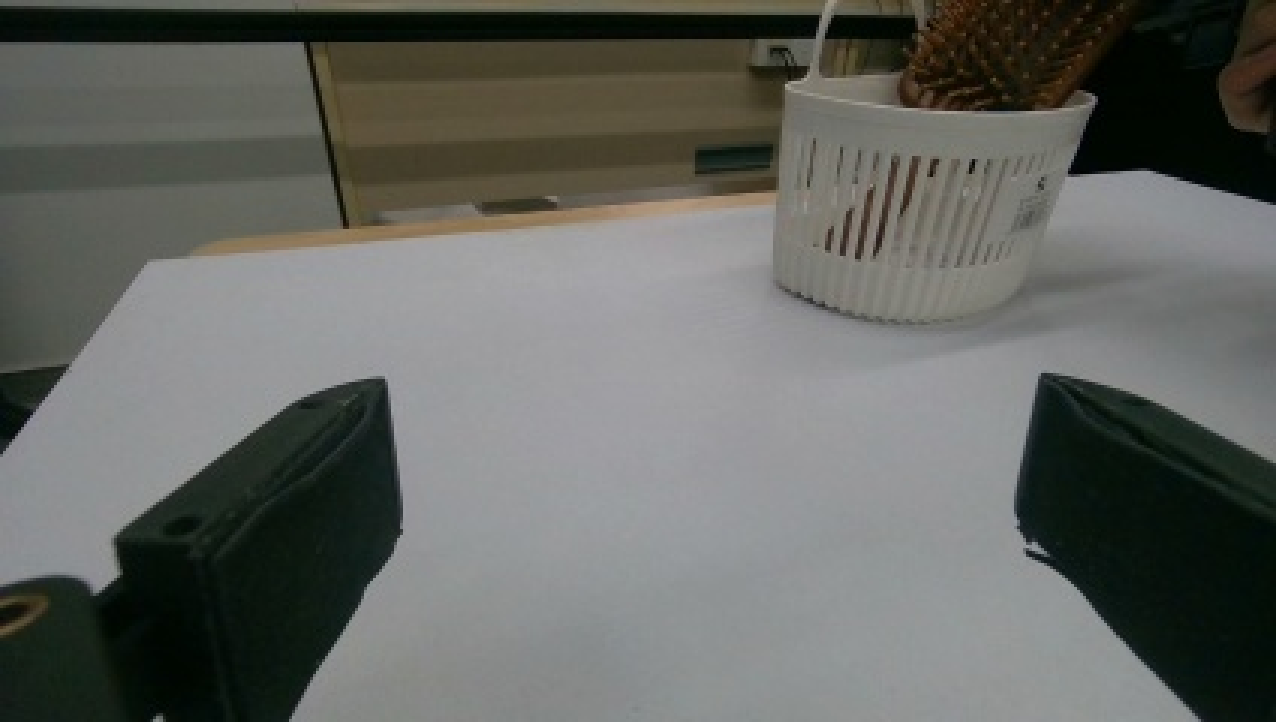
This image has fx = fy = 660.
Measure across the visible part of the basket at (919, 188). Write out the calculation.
Physical size ≈ 13.2 cm
Opposite edges: (785, 137), (1042, 231)
Apparent size = √((1042 - 785)² + (231 - 137)²) = 274 px
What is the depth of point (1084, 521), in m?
0.079
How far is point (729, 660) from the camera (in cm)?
16.3
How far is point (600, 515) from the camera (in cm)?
20.6
